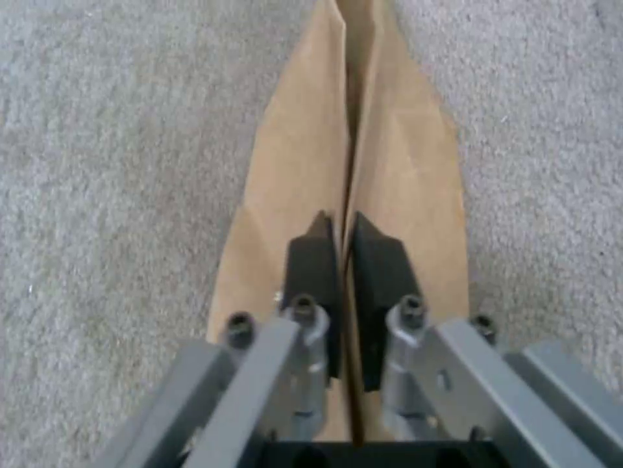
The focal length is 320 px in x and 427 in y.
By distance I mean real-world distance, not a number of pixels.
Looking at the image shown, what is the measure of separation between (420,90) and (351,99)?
0.034 m

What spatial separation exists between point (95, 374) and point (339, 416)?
10.9cm

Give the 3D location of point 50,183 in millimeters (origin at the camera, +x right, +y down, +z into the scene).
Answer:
(-138, -19, 165)

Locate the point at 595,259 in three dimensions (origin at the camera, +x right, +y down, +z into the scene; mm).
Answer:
(117, 8, 129)

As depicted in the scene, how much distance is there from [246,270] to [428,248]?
0.079 meters

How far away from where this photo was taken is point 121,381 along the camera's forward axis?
0.447ft

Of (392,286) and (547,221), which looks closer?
(392,286)

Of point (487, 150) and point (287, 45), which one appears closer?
point (487, 150)

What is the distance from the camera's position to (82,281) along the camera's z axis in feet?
0.492

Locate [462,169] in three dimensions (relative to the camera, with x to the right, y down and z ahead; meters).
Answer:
(0.068, -0.021, 0.143)

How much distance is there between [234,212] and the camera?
0.150 m

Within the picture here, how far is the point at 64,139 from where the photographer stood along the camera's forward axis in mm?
172

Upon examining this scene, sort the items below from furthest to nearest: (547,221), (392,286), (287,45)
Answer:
(287,45)
(547,221)
(392,286)

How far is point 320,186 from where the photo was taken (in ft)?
0.459

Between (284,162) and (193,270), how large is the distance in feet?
0.185

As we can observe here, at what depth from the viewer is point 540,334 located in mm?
124

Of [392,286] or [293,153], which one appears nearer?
[392,286]

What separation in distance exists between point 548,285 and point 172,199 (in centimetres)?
17.1

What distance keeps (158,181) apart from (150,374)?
0.070 m

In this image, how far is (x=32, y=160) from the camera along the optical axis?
0.170 metres

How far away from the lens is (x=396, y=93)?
0.148m

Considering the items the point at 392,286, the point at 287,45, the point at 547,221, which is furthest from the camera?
the point at 287,45

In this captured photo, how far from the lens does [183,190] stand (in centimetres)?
15.7
